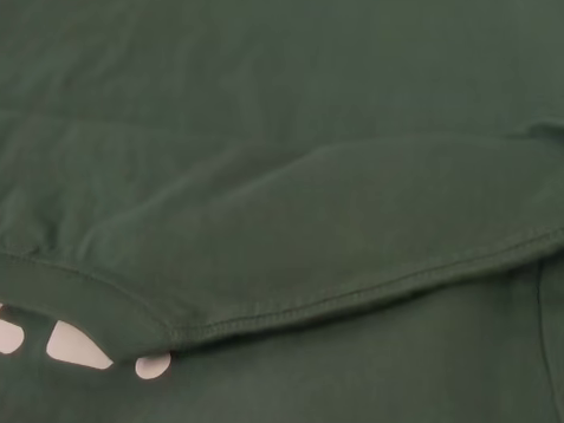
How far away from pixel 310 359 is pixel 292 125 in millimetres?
120

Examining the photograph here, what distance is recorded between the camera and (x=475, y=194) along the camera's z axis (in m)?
0.284

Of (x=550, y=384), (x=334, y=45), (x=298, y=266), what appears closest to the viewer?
(x=550, y=384)

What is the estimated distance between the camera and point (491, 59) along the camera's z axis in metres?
0.330

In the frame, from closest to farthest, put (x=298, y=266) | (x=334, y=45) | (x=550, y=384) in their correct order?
(x=550, y=384) → (x=298, y=266) → (x=334, y=45)

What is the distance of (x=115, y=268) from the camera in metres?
0.298

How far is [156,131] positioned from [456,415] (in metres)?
0.196

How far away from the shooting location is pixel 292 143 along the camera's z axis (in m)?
0.325

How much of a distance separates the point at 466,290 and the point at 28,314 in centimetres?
17.6

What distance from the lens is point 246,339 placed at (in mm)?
267

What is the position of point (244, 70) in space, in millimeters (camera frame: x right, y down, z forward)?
(-19, -71, 364)

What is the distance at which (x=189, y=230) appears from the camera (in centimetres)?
30.2

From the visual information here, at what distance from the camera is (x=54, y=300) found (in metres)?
0.297

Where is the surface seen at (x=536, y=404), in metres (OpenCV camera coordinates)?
(0.083, 0.063, 0.231)

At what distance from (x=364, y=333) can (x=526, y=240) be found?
69 millimetres

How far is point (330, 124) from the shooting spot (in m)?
0.327

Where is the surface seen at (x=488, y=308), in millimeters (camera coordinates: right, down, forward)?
(74, 35, 254)

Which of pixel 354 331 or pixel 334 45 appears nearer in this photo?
pixel 354 331

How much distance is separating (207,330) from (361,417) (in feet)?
0.225

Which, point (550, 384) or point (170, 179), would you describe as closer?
point (550, 384)

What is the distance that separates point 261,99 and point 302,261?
0.100 m

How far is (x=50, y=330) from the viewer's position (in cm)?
29.2

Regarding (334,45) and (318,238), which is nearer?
(318,238)
